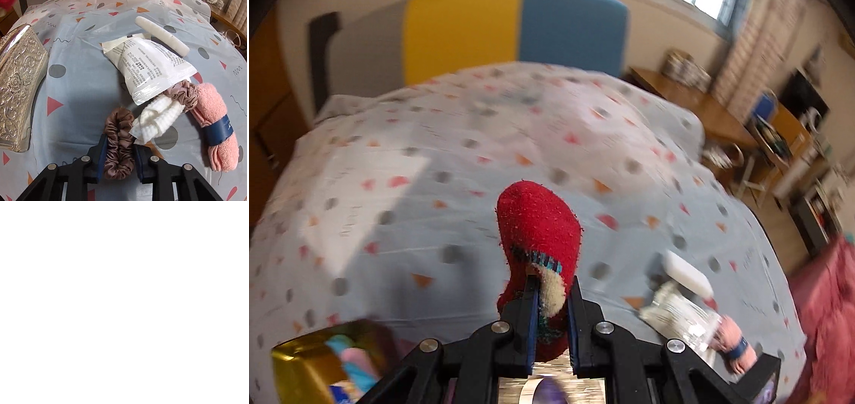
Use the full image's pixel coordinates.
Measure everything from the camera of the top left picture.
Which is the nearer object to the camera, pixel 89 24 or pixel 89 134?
pixel 89 134

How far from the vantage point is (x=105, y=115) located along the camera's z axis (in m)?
0.134

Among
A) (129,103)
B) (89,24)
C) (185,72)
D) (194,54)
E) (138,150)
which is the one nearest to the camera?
(138,150)

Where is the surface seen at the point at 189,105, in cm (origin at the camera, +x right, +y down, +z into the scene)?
(6.9, 0.4, 10.4)

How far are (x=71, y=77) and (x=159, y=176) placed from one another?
6.47 inches

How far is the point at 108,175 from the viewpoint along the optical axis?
0.290ft

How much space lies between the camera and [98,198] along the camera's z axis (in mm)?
93

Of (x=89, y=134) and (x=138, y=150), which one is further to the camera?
(x=89, y=134)

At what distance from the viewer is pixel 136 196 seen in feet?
0.311

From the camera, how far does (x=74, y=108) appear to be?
0.137 m

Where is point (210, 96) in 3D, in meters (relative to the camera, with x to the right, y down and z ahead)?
(0.102, -0.006, 0.104)

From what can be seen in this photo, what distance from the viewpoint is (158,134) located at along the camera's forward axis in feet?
0.302

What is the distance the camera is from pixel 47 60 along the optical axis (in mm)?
157

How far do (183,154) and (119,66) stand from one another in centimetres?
14.5

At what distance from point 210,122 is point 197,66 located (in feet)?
0.382

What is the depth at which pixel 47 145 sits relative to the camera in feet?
0.376

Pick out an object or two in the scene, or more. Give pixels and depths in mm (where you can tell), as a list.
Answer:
- silver embossed tin lid (9,93)
- brown satin scrunchie (119,140): 104 mm
- white ribbed cloth (156,120): 95 mm
- white foam bar (160,34): 145 mm
- white plastic packet (149,69): 110 mm
- pink rolled towel (215,126)

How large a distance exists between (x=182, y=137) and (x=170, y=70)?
8.3 centimetres
